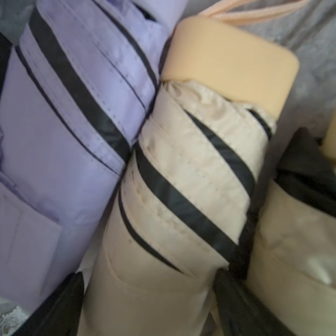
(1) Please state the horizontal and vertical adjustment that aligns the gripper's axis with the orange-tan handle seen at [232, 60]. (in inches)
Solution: 1.2 in to the right, 3.6 in up
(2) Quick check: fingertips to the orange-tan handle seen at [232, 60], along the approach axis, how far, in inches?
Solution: 0.8 in
